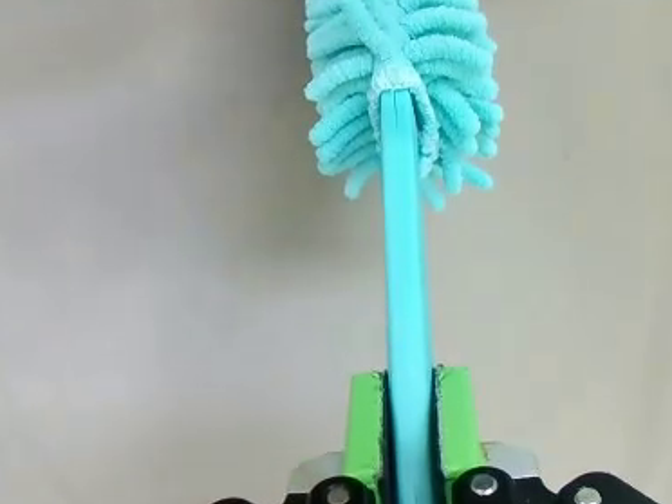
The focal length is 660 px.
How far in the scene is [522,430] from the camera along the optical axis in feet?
1.31

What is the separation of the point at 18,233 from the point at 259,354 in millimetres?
153

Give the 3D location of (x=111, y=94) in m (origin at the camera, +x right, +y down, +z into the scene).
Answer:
(-0.136, -0.093, 0.371)

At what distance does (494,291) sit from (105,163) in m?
0.25

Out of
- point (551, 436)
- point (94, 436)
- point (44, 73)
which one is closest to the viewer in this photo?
point (94, 436)

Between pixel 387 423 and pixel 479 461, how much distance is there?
1.09 inches

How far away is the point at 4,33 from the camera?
360mm

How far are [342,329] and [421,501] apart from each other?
246 mm

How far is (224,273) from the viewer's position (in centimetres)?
37.0

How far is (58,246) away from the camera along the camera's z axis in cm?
34.7

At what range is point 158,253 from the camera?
36.2 centimetres

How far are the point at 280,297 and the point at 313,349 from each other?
0.04 meters

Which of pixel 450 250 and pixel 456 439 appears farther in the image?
pixel 450 250

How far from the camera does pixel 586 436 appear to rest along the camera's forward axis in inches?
16.25

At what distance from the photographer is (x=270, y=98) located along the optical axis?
1.307 ft

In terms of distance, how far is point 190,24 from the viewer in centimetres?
39.4

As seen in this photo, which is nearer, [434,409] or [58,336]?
[434,409]

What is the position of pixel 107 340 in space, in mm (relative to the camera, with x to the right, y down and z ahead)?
(-126, 49, 345)

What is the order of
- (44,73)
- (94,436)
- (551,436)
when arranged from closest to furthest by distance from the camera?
1. (94,436)
2. (44,73)
3. (551,436)

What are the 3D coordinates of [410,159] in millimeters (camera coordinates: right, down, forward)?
(21, -26, 182)

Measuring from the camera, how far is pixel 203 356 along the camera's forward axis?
358 millimetres

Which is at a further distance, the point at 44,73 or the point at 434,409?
the point at 44,73

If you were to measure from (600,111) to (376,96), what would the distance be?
338 millimetres
